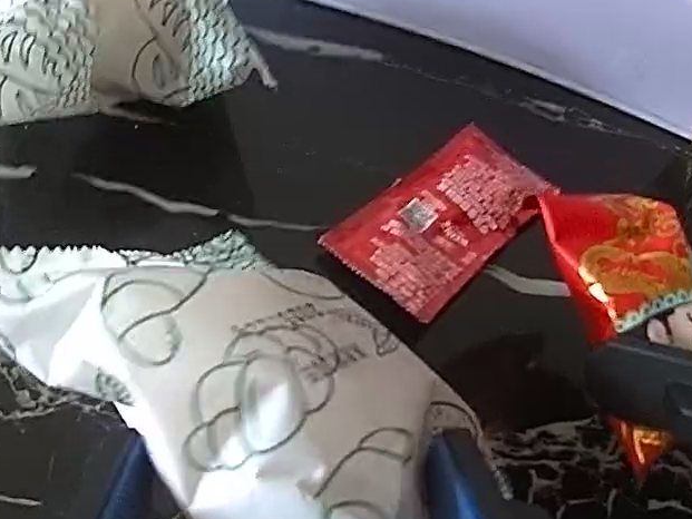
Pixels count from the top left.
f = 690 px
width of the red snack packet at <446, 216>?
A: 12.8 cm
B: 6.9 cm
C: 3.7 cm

C

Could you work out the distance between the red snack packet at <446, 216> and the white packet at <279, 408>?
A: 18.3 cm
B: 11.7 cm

B

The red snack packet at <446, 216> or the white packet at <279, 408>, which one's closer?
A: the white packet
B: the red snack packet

A

